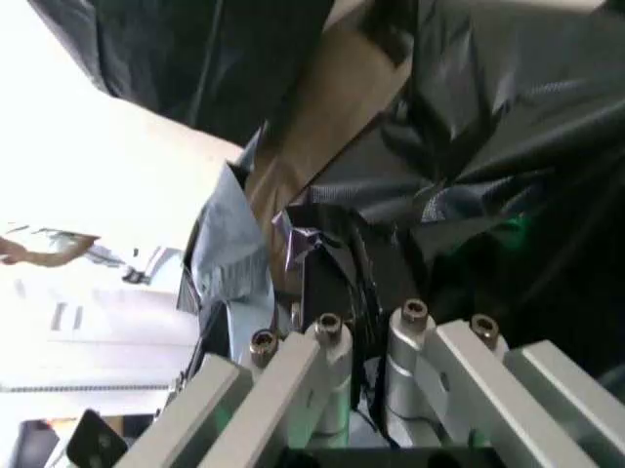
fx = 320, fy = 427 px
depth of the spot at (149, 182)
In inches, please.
The camera is 23.3 in from the spot at (149, 182).
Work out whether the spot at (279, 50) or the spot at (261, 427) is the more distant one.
My answer is the spot at (279, 50).
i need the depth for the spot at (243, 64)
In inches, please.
Around 15.7 in.
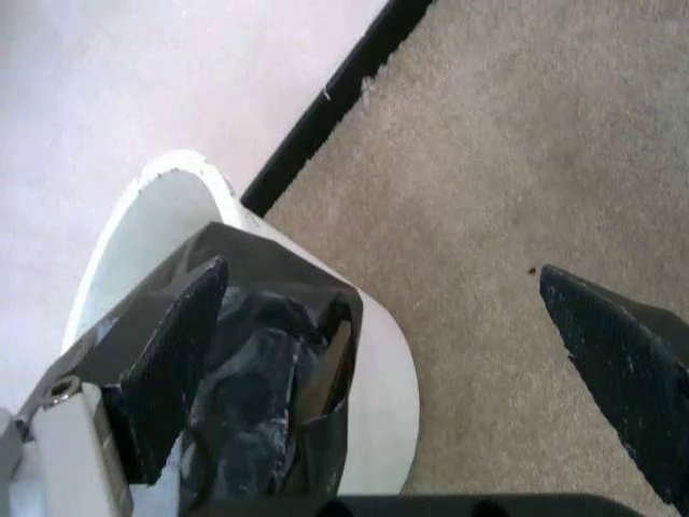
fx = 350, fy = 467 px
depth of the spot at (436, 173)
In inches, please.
The camera is 16.7 in from the spot at (436, 173).
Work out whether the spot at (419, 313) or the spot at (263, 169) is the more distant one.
My answer is the spot at (263, 169).
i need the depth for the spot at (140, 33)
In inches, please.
Around 15.1 in.
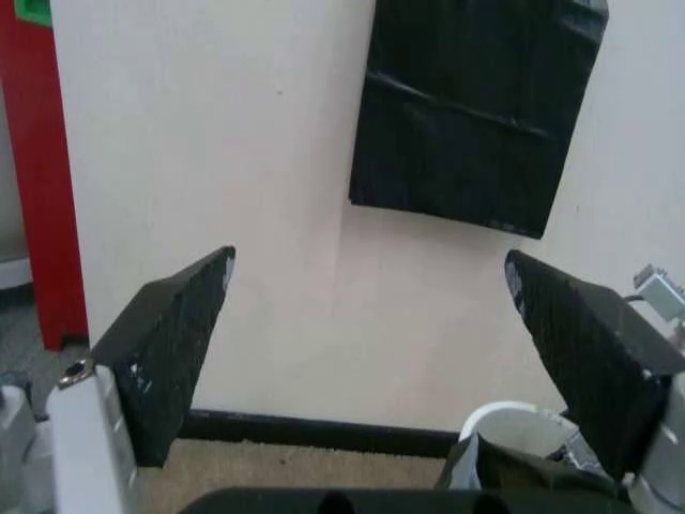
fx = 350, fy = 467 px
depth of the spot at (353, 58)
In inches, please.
The camera is 18.2 in from the spot at (353, 58).
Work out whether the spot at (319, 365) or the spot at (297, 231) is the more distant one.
My answer is the spot at (319, 365).
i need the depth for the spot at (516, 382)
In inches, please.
Around 27.3 in.
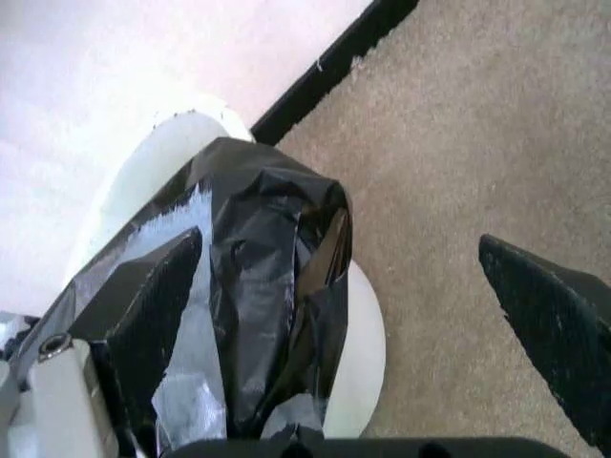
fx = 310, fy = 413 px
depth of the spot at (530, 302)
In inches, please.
The camera is 3.5 in from the spot at (530, 302).
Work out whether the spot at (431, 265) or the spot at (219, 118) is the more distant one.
My answer is the spot at (431, 265).
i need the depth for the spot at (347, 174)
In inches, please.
Around 18.4 in.
